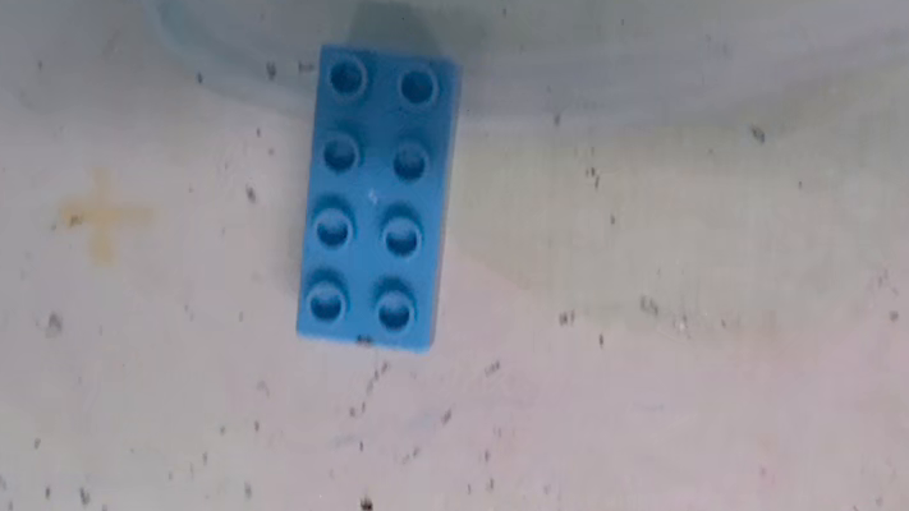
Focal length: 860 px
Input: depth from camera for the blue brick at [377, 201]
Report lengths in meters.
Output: About 0.202 meters.
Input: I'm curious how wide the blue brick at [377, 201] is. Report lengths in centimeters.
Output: About 3.2 centimeters.
